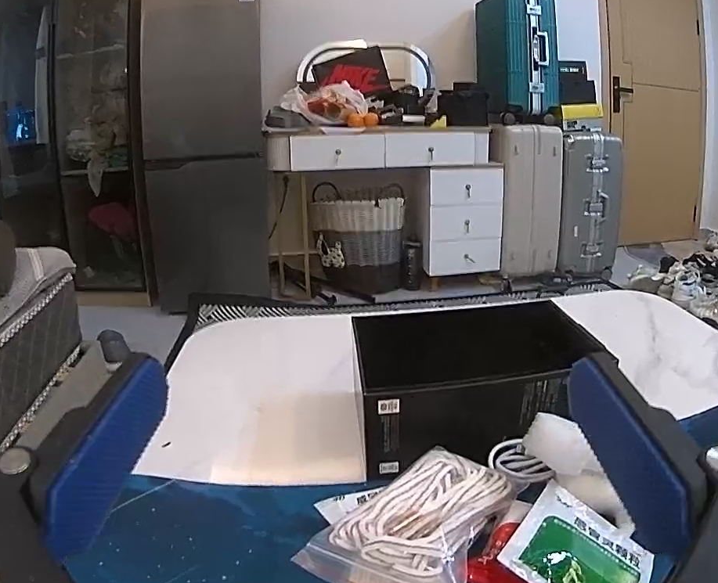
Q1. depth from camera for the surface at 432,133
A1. 184 centimetres

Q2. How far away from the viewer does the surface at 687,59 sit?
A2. 222 centimetres

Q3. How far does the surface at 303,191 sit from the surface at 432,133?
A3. 60 centimetres

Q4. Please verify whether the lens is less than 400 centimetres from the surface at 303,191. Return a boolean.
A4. true

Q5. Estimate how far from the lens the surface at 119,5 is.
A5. 149 centimetres

